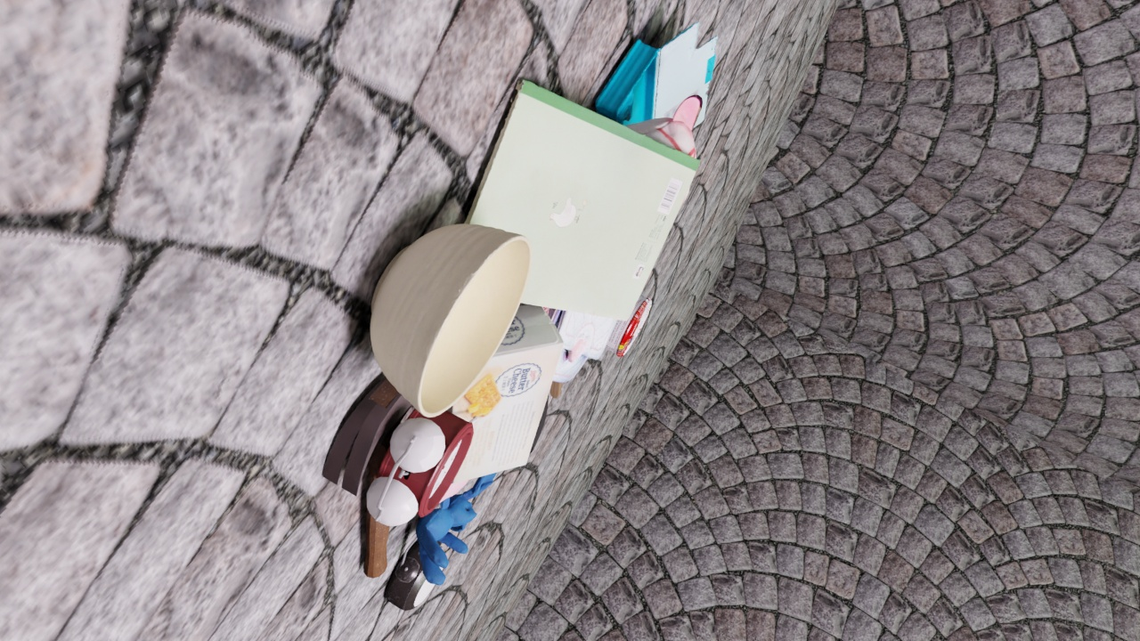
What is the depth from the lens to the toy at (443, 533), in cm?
103.1
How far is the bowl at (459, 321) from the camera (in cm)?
61.0
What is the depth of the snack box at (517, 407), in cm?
81.1
